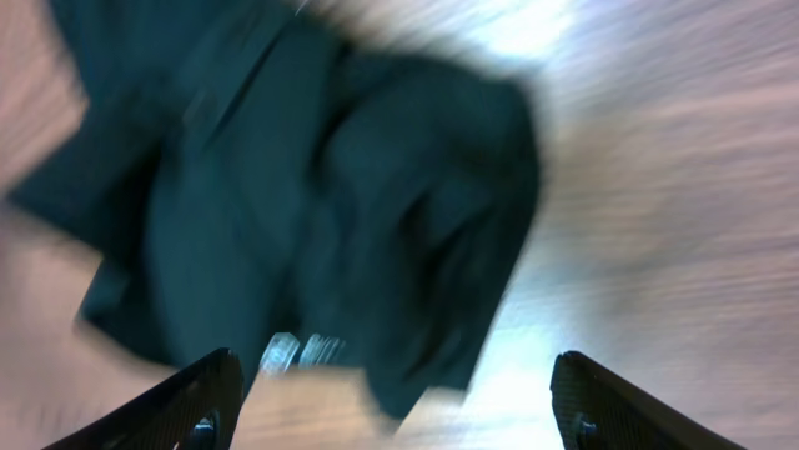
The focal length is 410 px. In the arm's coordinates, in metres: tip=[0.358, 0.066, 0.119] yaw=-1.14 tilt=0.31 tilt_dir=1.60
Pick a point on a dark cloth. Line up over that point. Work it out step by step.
Dark cloth: at (290, 175)
Where the gripper would land: (467, 218)
Gap right in the image ≈ -0.098 m
Gap up in the image ≈ 0.019 m
Image right, in the arm's axes = (cos(yaw), sin(yaw)) = (cos(-1.14), sin(-1.14)) = (0.418, -0.909)
Image up, in the arm's axes = (-sin(yaw), cos(yaw)) = (0.909, 0.418)
Move = gap right × image right + gap up × image up = -0.098 × (0.418, -0.909) + 0.019 × (0.909, 0.418) = (-0.024, 0.097) m
Target = tip + move = (0.358, 0.066) + (-0.024, 0.097) = (0.334, 0.163) m
Distance to move = √((-0.024)² + 0.097²) = 0.100 m
Lined up to begin with (within 0.02 m)? 0.100 ≥ 0.02, so no
